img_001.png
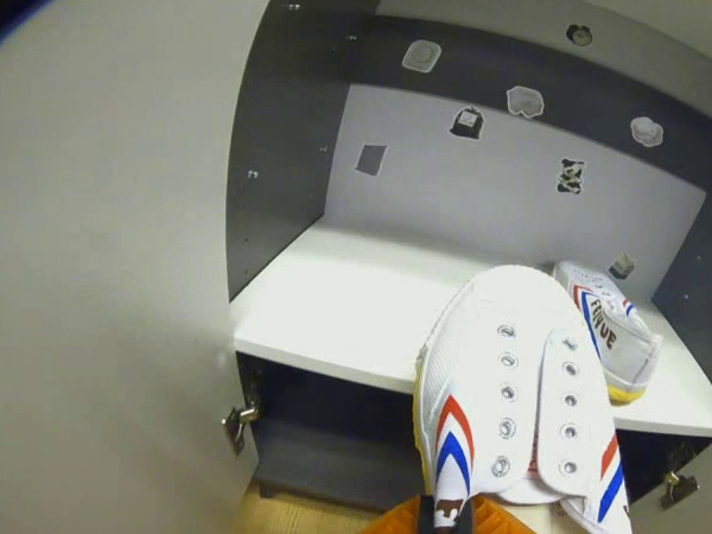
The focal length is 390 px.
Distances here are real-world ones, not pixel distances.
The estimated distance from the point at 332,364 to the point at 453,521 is 164 millimetres.
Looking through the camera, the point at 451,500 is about 99 millimetres away.
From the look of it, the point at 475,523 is 87 millimetres from the camera.
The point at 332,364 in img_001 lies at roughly 249 millimetres from the camera.
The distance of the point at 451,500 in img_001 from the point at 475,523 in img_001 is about 13 millimetres.
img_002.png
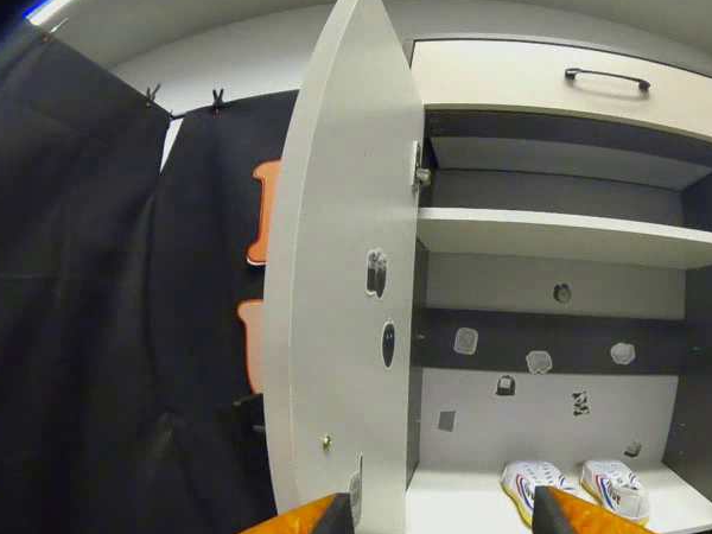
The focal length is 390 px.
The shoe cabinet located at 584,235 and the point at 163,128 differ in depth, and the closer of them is the shoe cabinet located at 584,235.
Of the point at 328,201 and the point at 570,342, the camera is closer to the point at 328,201.
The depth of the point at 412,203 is 394 millimetres.
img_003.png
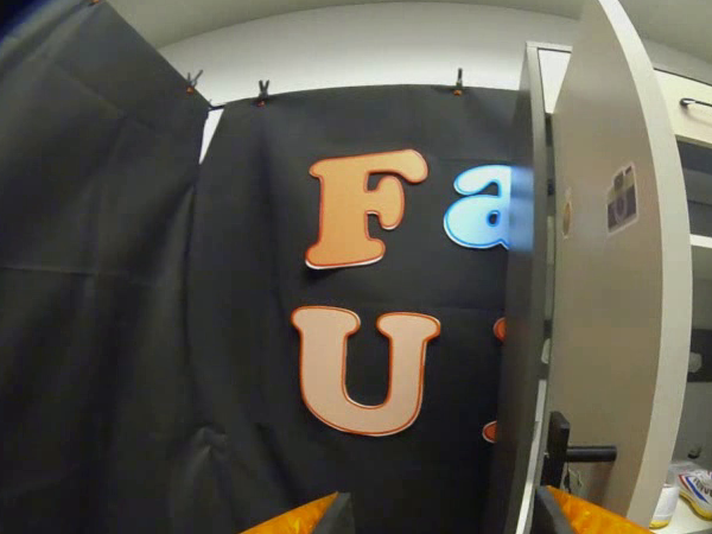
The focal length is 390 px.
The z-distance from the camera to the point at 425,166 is 820 millimetres.
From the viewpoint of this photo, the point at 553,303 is 372 millimetres away.
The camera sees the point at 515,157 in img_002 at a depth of 572 millimetres.
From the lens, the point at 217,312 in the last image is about 801 millimetres away.
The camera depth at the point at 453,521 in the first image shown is 91 millimetres.
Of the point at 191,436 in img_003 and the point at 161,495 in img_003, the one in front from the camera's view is the point at 161,495 in img_003.
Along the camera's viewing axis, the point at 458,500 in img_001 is 99 millimetres out.
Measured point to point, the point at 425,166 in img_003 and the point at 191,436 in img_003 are 829 millimetres apart.
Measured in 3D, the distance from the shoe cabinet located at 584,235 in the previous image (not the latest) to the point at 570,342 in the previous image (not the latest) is 280 millimetres.
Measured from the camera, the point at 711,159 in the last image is 347 millimetres away.
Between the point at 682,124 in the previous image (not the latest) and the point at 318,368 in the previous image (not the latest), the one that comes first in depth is the point at 318,368 in the previous image (not the latest).
